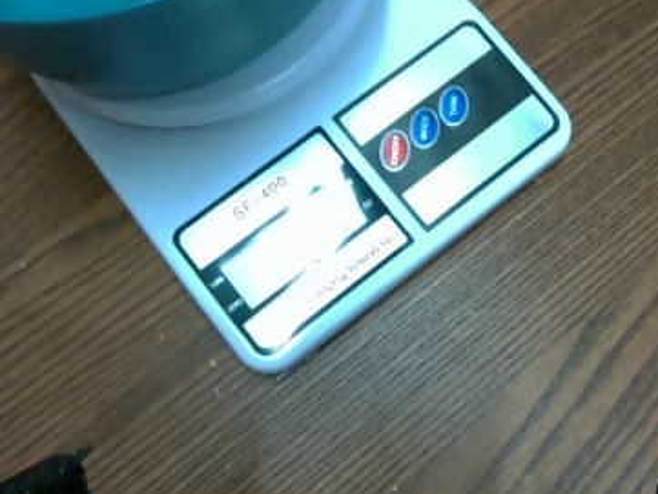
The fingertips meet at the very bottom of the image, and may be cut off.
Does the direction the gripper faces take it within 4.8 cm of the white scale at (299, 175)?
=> Yes
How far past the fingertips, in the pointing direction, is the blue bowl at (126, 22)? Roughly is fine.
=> Roughly 3 in
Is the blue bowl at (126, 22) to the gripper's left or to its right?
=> Left
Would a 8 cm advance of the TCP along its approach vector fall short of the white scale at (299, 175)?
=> Yes
